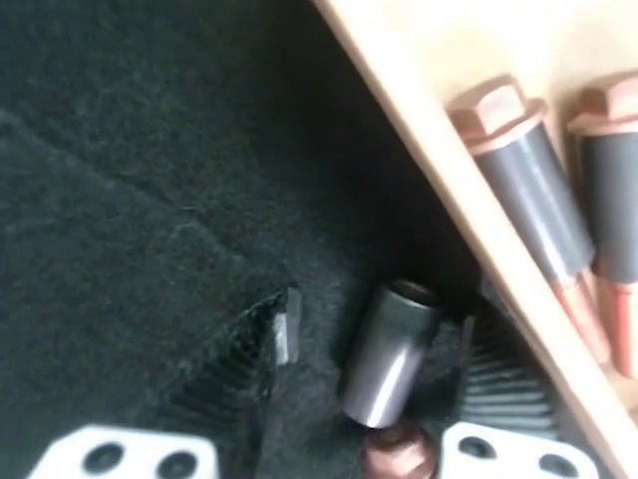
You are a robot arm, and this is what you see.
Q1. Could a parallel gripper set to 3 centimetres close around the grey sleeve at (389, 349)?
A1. yes

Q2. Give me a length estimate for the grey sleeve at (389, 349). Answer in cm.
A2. 4 centimetres

